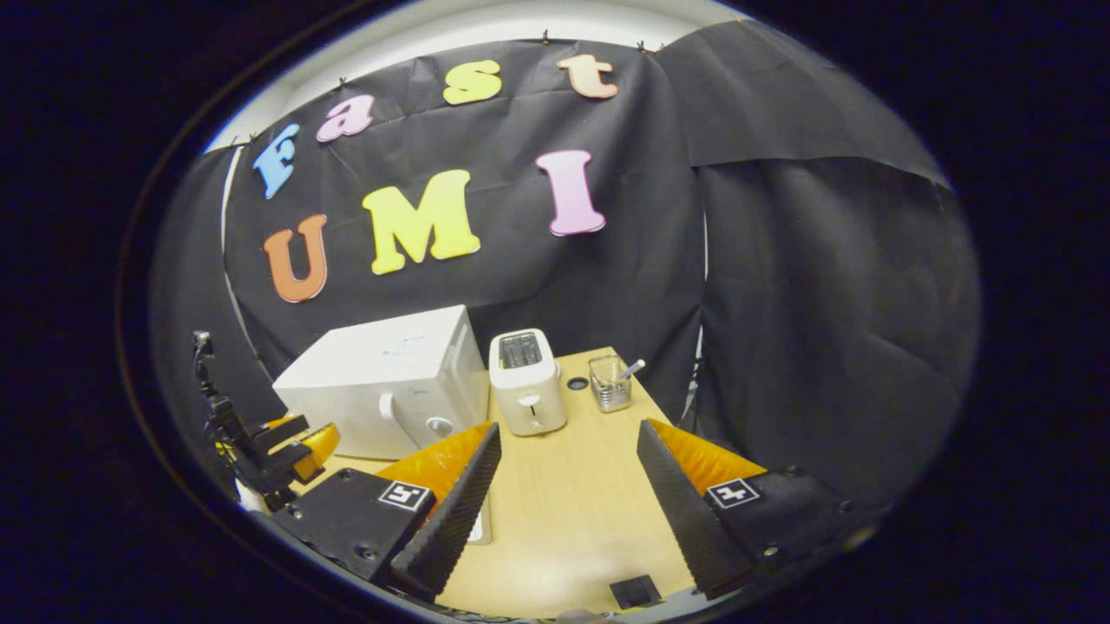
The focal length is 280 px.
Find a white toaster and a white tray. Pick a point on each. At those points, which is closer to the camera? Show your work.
White toaster: pixel (526, 382), depth: about 46.7 cm
White tray: pixel (484, 523), depth: about 29.3 cm
Compare the depths: 29.3 < 46.7
Closer: white tray
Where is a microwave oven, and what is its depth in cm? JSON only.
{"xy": [381, 382], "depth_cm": 34.3}
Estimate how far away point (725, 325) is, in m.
0.89
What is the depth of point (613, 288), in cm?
88.8
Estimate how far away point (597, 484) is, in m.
0.39
